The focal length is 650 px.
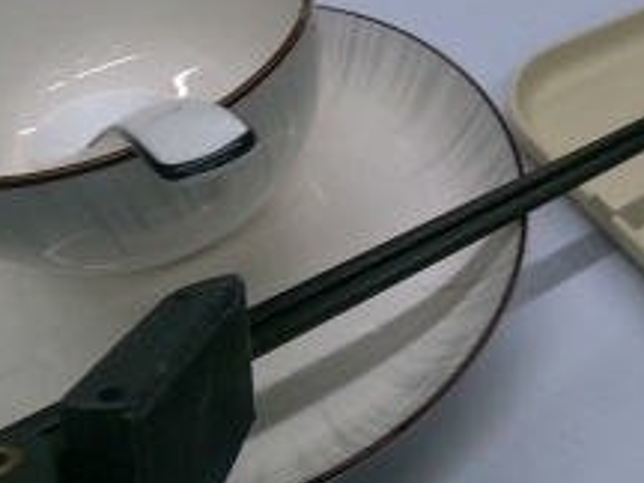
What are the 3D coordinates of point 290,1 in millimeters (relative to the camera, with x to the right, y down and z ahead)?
(-8, -64, 180)

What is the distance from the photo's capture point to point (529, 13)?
26.6 centimetres

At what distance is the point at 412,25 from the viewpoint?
27.0 centimetres

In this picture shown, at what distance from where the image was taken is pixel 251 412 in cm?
9.5

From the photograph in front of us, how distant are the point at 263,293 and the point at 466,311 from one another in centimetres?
6.1

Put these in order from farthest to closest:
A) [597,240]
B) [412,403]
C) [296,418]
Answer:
[597,240] > [296,418] > [412,403]

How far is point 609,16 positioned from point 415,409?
20.5cm

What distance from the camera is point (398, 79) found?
21.9 cm

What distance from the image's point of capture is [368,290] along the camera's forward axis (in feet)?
0.46

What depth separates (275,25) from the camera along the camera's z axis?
19.0 centimetres

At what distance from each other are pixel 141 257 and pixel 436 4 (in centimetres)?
18.2

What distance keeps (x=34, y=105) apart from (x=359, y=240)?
0.340 feet

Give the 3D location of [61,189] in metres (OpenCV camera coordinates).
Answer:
(-0.050, -0.010, 0.134)

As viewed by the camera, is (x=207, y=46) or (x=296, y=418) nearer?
(x=296, y=418)

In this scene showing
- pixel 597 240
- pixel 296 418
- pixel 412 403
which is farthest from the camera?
pixel 597 240

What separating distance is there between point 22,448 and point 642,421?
0.476 ft

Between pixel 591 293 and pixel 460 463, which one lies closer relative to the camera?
pixel 460 463

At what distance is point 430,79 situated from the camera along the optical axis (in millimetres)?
210

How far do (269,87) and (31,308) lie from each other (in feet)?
0.33

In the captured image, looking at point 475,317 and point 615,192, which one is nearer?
point 475,317

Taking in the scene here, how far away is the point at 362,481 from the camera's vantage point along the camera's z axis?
0.516 ft

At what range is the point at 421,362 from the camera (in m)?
0.16

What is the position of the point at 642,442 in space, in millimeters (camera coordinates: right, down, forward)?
(81, 51, 152)
